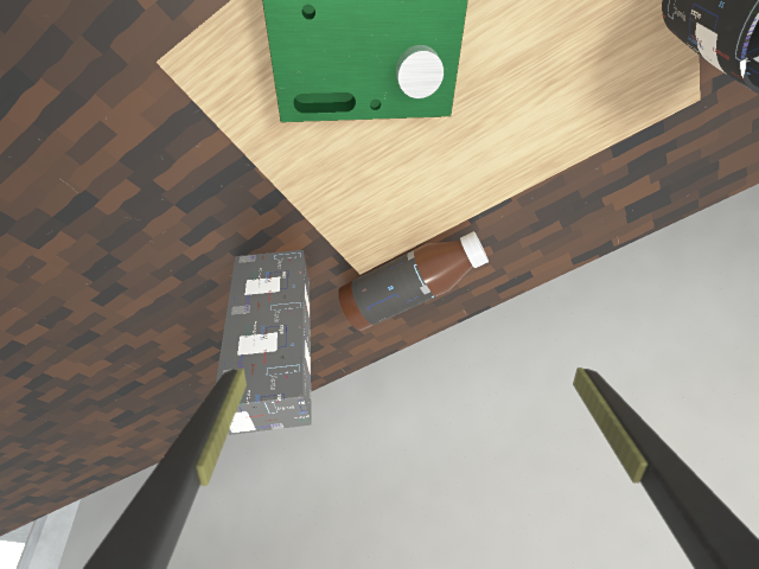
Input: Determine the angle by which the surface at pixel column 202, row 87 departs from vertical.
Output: Around 90°
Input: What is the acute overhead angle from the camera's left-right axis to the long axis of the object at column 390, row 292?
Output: Around 30°
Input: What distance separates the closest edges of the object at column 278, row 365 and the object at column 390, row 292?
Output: Around 3 centimetres
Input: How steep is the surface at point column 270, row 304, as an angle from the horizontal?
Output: Around 90°
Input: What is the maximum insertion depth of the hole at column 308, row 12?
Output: Around 1 centimetre
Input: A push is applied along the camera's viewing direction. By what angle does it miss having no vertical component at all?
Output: Around 43°
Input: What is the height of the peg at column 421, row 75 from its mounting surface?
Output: Around 1 centimetre
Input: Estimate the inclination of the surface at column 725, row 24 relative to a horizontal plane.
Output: Around 89°
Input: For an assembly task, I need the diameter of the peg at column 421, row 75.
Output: Around 3 centimetres
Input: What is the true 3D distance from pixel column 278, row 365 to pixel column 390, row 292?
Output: Around 12 centimetres
